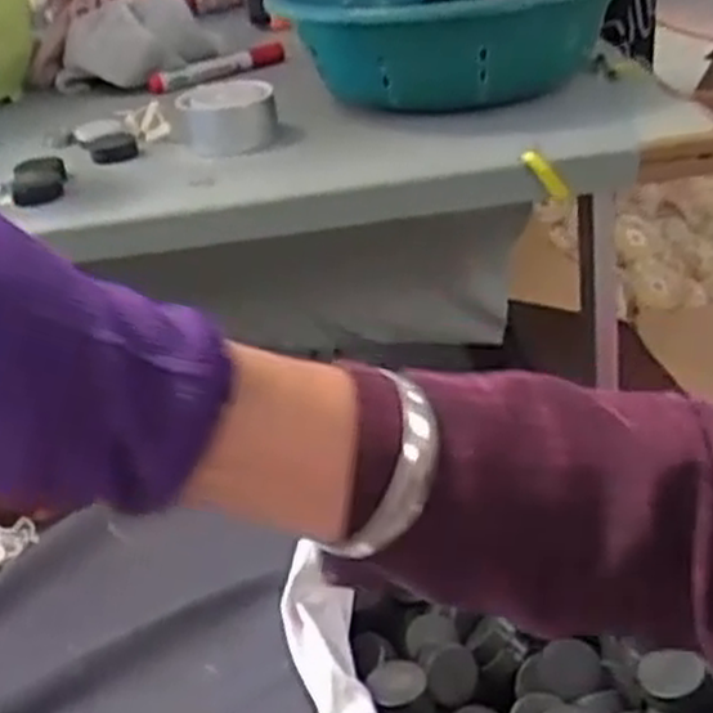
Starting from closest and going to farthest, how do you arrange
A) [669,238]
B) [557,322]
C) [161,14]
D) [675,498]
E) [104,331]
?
1. [104,331]
2. [675,498]
3. [161,14]
4. [557,322]
5. [669,238]

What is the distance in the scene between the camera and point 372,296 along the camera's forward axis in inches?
29.85

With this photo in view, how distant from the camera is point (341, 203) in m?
0.61

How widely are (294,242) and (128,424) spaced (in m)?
0.37

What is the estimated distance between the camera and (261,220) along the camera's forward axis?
0.62 m

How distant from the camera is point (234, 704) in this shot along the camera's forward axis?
1.723 feet

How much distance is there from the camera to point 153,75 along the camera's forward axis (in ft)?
2.85

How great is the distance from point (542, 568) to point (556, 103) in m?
0.46

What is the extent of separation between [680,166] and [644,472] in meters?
0.35

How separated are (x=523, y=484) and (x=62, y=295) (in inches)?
6.02

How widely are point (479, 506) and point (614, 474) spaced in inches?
1.86

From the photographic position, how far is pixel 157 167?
2.283ft

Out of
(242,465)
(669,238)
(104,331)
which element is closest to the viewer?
(104,331)

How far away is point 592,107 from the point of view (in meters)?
0.70

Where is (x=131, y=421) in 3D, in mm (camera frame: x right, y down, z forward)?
(-60, 17, 277)

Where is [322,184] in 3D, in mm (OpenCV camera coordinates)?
(-21, -104, 621)

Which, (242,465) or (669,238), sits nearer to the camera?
(242,465)

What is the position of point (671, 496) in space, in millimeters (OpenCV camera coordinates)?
(101, 45, 335)

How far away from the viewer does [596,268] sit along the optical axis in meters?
1.08

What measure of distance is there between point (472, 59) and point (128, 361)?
0.46m

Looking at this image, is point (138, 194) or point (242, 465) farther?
point (138, 194)

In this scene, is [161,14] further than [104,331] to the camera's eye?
Yes

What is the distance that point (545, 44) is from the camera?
2.180ft
